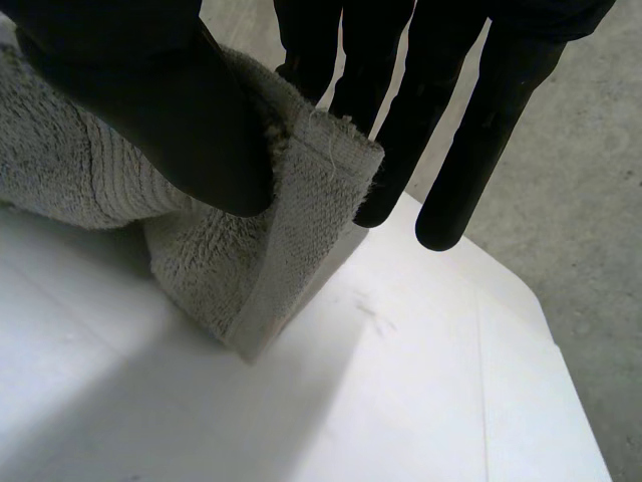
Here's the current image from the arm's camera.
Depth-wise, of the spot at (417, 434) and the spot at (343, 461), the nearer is the spot at (343, 461).
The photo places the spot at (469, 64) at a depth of 56 cm.
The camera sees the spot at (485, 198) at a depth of 62 cm.
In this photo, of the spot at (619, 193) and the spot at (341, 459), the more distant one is the spot at (619, 193).
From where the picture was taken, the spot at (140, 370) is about 17 cm away.
